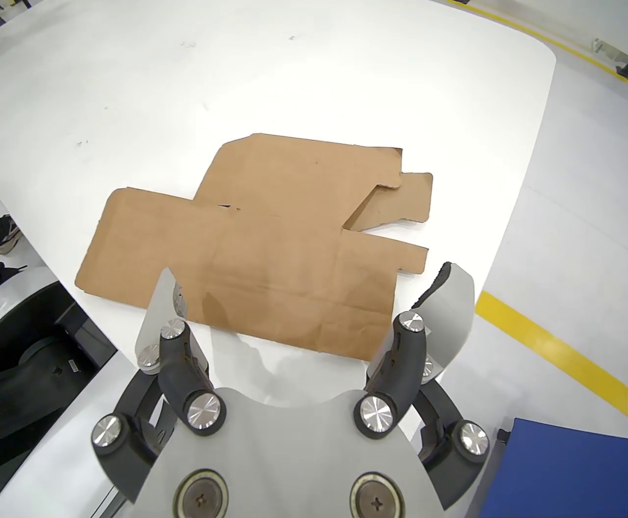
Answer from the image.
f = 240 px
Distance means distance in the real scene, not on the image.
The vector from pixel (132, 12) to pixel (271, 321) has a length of 0.539 metres.
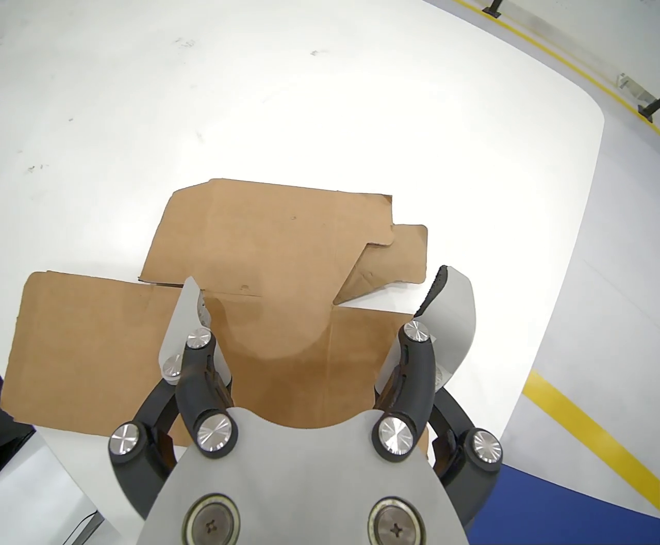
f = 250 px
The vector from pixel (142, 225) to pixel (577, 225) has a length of 0.335 metres.
